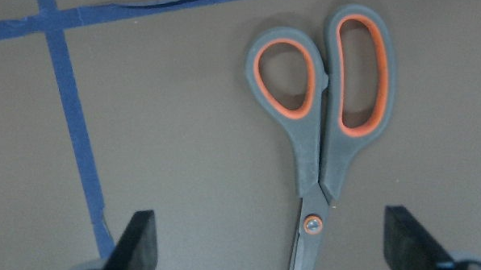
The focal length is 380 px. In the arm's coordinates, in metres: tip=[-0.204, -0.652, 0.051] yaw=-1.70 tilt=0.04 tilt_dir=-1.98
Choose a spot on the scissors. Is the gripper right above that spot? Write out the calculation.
Scissors: pixel (321, 164)
Going straight down, the gripper lands at: (258, 173)
Gap right in the image ≈ 0.034 m
Gap up in the image ≈ 0.007 m
Image right, in the arm's axes = (cos(yaw), sin(yaw)) = (cos(-1.70), sin(-1.70)) = (-0.129, -0.992)
Image up, in the arm's axes = (-sin(yaw), cos(yaw)) = (0.992, -0.129)
Move = gap right × image right + gap up × image up = 0.034 × (-0.129, -0.992) + 0.007 × (0.992, -0.129) = (0.003, -0.035) m
Target = tip + move = (-0.204, -0.652) + (0.003, -0.035) = (-0.201, -0.687) m
Length of the move = √(0.003² + (-0.035)²) = 0.035 m
Lined up (within 0.02 m)? 0.035 ≥ 0.02, so no
